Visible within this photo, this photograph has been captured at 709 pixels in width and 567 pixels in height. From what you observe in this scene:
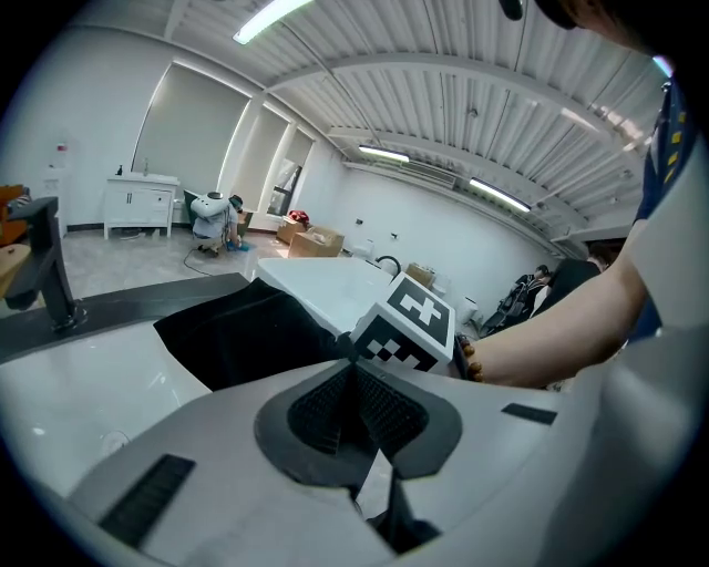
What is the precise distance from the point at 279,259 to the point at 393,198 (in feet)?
13.517

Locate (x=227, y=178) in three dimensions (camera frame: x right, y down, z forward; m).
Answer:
(-2.291, -1.875, 2.390)

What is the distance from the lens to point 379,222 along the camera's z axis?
14.878ft

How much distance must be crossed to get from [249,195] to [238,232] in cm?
94.8

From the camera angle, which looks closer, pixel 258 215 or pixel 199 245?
pixel 199 245

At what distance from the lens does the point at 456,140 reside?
1948 mm

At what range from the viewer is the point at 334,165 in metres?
4.259

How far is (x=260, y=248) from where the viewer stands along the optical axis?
108.42 inches

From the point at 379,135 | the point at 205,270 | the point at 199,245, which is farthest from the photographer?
the point at 379,135

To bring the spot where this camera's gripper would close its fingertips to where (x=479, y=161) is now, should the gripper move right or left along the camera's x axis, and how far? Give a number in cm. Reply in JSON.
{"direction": "right", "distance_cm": 210.1}

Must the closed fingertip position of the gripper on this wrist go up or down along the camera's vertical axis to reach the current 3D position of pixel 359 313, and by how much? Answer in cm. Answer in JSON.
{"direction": "down", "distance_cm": 13.0}

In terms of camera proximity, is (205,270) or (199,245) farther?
(199,245)

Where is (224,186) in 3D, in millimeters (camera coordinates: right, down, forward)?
(-2361, -1738, 2419)

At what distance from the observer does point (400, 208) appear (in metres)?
4.223

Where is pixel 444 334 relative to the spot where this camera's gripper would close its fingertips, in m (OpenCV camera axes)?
(0.060, -0.013, 0.001)

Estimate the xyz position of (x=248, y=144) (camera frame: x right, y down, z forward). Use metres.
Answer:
(-1.943, -2.566, 2.338)

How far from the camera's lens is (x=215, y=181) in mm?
2246

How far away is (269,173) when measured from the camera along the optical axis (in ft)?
10.081

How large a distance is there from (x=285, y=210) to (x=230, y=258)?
104.98 inches

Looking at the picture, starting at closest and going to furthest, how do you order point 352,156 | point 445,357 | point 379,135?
point 445,357 < point 379,135 < point 352,156

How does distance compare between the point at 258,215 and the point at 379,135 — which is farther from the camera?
the point at 258,215

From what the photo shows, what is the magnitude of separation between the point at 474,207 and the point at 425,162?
1600 mm

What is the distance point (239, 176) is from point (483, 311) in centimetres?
625.9

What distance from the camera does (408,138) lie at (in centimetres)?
246.1

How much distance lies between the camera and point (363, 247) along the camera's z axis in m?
4.483

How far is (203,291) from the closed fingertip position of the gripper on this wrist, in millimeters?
376

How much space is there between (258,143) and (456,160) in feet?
12.056
